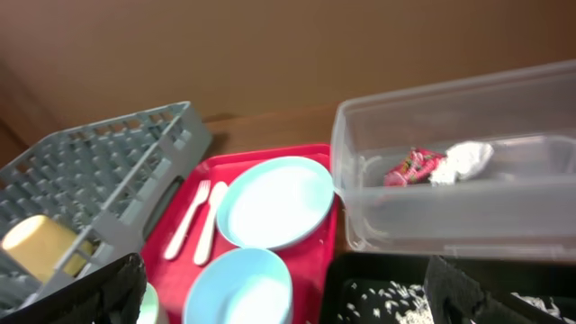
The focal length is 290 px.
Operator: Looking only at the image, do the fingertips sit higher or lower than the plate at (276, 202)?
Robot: lower
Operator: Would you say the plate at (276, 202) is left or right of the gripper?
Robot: left
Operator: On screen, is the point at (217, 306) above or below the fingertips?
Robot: below
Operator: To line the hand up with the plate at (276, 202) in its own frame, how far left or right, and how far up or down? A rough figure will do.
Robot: left by 2 cm and down by 17 cm
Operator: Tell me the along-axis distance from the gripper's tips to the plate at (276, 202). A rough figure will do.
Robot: 31 cm
